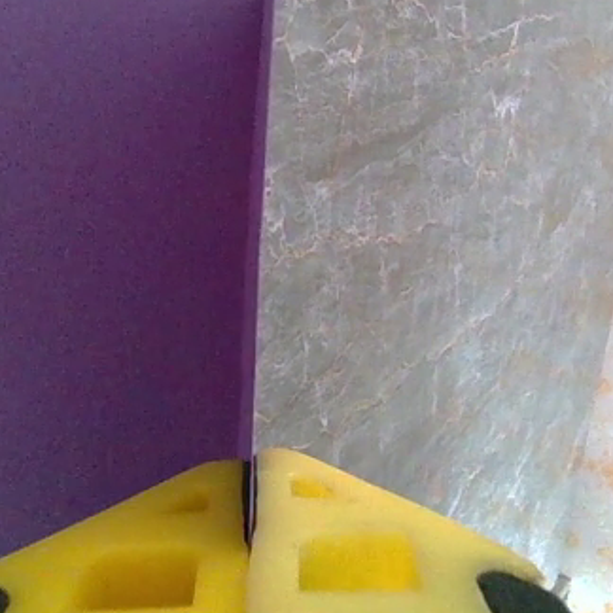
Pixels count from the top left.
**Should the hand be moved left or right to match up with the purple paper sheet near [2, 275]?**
Left.

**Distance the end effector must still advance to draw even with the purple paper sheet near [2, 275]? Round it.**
About 1 in.

